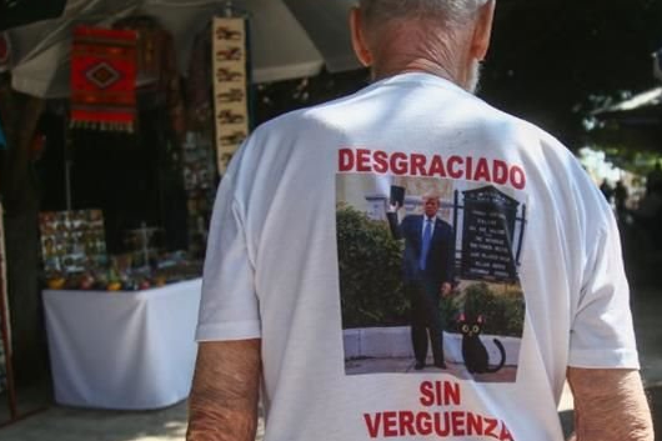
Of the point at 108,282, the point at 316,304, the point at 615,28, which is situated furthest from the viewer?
the point at 615,28

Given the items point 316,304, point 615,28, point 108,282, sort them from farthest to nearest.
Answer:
1. point 615,28
2. point 108,282
3. point 316,304

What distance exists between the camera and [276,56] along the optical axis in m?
8.16

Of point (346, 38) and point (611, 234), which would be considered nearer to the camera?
point (611, 234)

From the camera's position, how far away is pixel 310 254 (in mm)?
1529

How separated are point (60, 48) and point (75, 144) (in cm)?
269

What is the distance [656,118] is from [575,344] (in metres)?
11.9

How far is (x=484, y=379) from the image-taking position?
1.52 m

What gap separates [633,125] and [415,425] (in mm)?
13248

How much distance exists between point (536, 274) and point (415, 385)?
0.83 feet

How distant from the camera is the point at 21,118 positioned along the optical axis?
25.0 ft

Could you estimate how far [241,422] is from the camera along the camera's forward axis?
1602mm

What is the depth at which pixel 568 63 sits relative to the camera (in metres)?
16.0

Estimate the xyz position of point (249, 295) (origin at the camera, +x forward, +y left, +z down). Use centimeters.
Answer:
(158, 12, 11)

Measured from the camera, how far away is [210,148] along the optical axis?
737 centimetres

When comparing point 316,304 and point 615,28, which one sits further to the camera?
point 615,28

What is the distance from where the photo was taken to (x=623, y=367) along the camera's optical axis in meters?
1.59

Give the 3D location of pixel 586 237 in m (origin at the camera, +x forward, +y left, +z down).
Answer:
(1.60, -0.41, 0.03)

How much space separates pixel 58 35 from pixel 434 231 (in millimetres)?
6075

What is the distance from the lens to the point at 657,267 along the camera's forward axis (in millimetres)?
16447

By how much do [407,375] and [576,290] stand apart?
1.03ft

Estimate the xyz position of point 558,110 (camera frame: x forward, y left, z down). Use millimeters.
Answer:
(16703, -3766, -1821)
